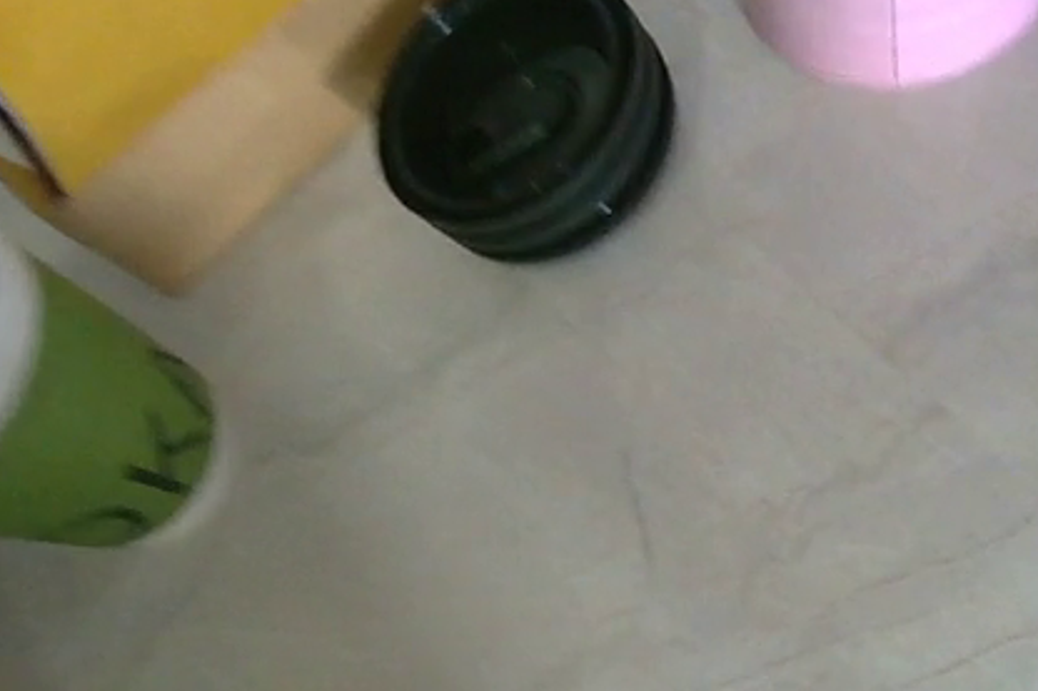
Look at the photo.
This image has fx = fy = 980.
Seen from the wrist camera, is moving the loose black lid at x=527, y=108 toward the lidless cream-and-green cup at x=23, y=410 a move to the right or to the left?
Left.

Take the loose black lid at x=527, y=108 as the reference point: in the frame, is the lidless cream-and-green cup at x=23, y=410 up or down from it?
Down.

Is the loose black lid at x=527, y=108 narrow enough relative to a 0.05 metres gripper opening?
No.

